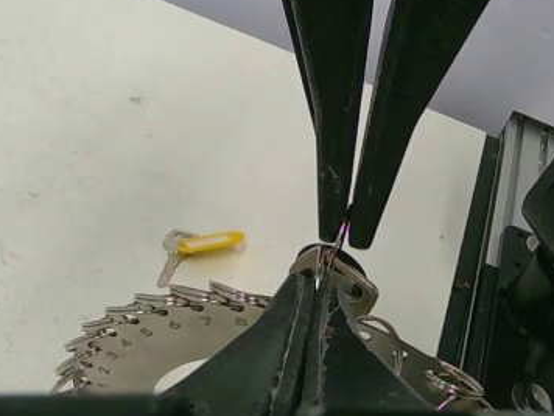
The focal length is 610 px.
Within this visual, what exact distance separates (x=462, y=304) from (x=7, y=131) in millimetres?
383

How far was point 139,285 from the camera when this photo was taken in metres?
0.42

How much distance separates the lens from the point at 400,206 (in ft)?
1.76

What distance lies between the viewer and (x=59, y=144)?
1.656 feet

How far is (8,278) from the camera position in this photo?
40.5 centimetres

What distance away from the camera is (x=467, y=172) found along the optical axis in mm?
595

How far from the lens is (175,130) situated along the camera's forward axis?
54.5cm

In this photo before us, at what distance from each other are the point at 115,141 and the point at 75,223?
3.84 inches

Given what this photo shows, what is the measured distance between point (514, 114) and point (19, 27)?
0.53m

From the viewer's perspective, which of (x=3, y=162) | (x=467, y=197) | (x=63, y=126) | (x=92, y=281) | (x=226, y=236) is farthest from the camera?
(x=467, y=197)

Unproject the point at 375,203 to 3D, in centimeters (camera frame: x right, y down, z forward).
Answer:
(2.4, -0.1, 14.8)

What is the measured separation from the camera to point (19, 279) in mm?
407

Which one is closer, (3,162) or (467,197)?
(3,162)

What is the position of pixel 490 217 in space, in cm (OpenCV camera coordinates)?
(19.7, 0.9, 54.8)

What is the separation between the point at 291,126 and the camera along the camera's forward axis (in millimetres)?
584

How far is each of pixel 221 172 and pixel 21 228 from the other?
0.523 feet

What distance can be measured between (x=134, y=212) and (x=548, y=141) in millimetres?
462

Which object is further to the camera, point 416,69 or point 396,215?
point 396,215

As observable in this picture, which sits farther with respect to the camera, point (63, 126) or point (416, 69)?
point (63, 126)

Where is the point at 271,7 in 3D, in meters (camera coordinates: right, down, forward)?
(-0.005, -0.234, 0.723)

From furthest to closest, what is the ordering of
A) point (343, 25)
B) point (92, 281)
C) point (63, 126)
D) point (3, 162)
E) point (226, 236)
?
point (63, 126) → point (3, 162) → point (226, 236) → point (92, 281) → point (343, 25)

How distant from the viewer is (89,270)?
1.385 ft
